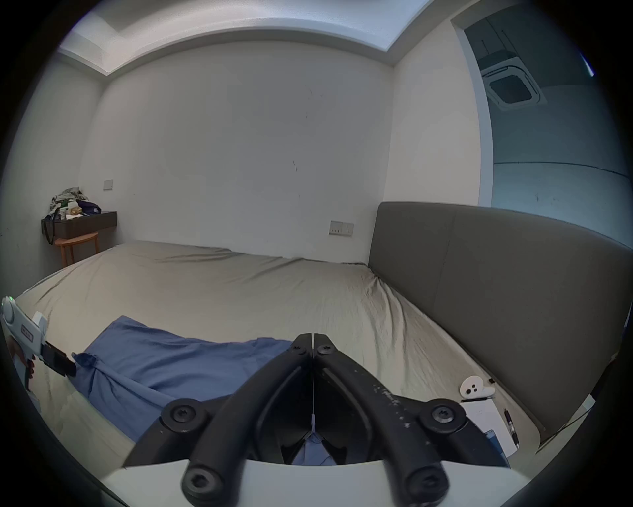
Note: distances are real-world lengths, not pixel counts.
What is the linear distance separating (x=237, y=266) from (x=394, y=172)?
3.968 feet

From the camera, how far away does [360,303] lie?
79.5 centimetres

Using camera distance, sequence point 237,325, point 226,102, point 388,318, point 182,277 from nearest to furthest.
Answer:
point 237,325, point 388,318, point 182,277, point 226,102

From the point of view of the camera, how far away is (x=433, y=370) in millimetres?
404

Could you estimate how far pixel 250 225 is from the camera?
125.3cm

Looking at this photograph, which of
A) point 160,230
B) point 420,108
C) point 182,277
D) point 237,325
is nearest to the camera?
point 237,325

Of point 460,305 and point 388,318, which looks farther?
point 388,318

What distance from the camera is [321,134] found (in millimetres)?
1155

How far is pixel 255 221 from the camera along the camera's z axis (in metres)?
1.251

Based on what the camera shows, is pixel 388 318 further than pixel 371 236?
No

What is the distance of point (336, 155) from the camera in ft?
3.955

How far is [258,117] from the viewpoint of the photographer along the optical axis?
1061 millimetres

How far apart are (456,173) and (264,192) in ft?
3.747

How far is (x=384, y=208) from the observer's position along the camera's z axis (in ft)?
3.935

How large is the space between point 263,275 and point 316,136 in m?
0.997

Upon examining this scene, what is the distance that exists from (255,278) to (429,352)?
81.6cm

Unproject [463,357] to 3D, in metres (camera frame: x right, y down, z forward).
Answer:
(0.494, 0.349, 0.437)

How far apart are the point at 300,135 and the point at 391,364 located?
137.3cm

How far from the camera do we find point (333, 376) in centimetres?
6.9

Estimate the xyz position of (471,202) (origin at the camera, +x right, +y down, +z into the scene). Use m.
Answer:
(0.629, -0.211, 0.573)

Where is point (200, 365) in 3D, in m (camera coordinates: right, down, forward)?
(-0.275, 0.262, 0.336)

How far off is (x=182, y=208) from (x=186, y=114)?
772mm

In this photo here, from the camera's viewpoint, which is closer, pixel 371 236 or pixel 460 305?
pixel 460 305
